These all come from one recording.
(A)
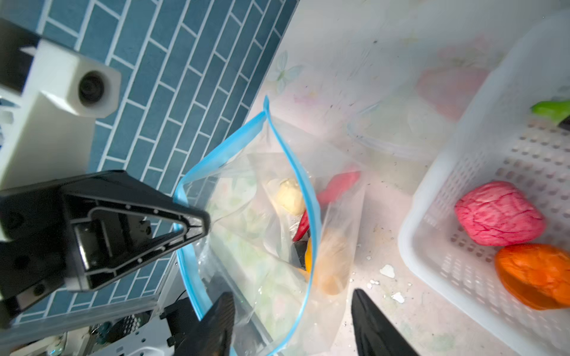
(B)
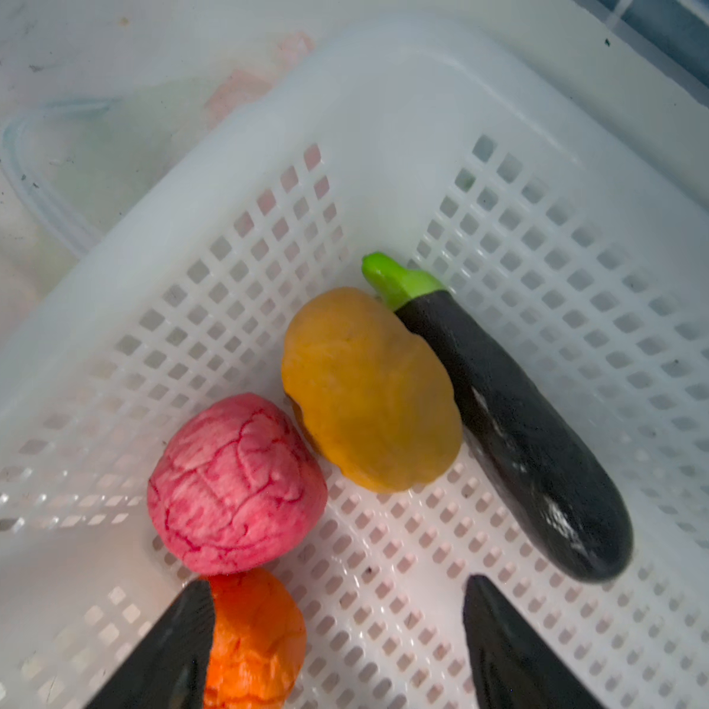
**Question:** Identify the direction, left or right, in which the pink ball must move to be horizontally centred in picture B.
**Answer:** right

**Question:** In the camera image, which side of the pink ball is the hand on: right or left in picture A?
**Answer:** left

